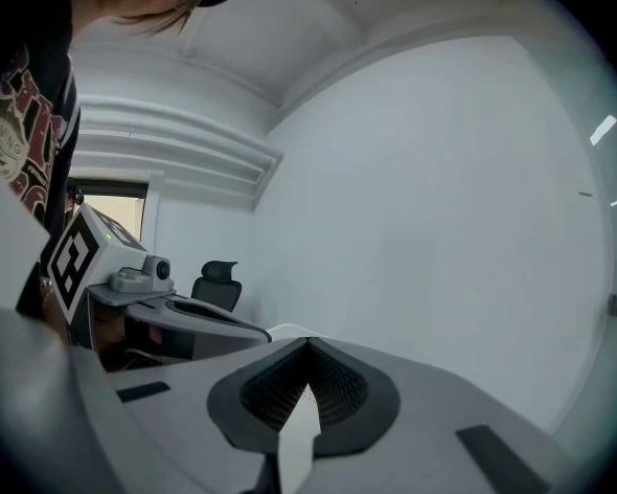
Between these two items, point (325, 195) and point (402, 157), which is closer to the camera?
point (402, 157)

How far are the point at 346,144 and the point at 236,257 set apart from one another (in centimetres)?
133.3

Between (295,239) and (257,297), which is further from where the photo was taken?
(257,297)

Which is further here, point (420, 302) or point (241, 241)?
point (241, 241)

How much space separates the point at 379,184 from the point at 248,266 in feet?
4.530

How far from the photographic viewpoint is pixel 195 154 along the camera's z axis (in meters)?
1.104

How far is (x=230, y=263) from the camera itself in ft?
3.471

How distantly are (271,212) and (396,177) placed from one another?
101.8 centimetres

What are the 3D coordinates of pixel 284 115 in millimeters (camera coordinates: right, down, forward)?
(-273, -1520, 1547)

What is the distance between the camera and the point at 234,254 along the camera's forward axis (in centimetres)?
147.0

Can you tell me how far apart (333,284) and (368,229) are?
366 millimetres

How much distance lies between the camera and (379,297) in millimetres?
703

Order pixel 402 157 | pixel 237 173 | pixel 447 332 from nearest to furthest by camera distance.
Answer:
pixel 447 332 < pixel 402 157 < pixel 237 173

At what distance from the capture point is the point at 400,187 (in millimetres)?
660

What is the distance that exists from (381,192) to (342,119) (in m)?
0.606

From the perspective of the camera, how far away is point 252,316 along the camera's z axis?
155.8 centimetres

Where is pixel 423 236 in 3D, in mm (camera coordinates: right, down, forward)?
(487, -53, 588)

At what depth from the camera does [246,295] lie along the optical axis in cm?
154.2

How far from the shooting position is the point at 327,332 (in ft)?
2.933

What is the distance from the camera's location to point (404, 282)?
630mm

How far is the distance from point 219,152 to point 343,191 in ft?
3.617

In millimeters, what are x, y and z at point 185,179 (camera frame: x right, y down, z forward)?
(-1056, -596, 1125)

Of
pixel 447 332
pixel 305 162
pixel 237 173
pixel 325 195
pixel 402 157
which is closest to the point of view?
pixel 447 332
